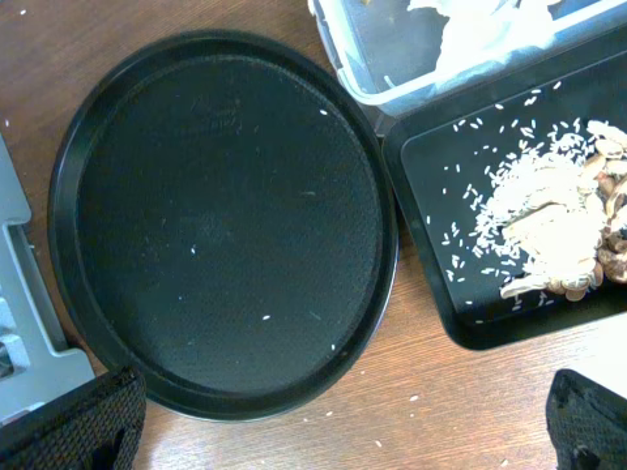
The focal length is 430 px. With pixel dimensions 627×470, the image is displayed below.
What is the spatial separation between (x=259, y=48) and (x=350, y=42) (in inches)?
3.47

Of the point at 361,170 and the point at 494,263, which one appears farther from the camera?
the point at 361,170

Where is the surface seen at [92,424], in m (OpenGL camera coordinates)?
(-0.040, -0.034, -0.079)

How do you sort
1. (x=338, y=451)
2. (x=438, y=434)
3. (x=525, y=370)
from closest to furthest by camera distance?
(x=525, y=370) → (x=438, y=434) → (x=338, y=451)

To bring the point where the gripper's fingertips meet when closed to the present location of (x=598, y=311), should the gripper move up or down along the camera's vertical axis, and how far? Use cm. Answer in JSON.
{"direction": "down", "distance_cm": 2.3}

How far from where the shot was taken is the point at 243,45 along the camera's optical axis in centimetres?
38.2

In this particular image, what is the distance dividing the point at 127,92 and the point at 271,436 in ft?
1.22

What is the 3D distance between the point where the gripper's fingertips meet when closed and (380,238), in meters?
0.28

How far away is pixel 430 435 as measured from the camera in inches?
14.55

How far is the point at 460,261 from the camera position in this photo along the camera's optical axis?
352 mm

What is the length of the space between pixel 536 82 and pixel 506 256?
141 mm

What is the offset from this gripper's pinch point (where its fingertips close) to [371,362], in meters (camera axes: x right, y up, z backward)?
(0.047, -0.081, -0.288)

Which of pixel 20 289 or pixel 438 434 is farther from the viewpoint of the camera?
pixel 20 289

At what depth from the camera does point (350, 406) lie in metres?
0.39

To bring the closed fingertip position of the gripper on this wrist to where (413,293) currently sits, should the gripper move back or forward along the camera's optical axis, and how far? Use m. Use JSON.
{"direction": "forward", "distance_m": 0.272}

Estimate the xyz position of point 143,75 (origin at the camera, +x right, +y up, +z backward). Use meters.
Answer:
(-0.166, 0.157, -0.426)

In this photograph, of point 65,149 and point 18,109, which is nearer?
point 65,149

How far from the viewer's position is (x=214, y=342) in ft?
1.41

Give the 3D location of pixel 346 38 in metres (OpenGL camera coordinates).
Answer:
(0.026, 0.149, -0.319)

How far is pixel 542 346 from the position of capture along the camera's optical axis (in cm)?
33.5

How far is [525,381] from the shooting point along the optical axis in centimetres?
34.1

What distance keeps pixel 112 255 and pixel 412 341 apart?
1.048ft

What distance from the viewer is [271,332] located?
0.41m

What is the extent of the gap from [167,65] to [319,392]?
34.0 cm

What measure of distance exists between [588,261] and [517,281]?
0.05 meters

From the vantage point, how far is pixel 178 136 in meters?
0.43

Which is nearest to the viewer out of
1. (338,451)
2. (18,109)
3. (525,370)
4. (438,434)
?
(525,370)
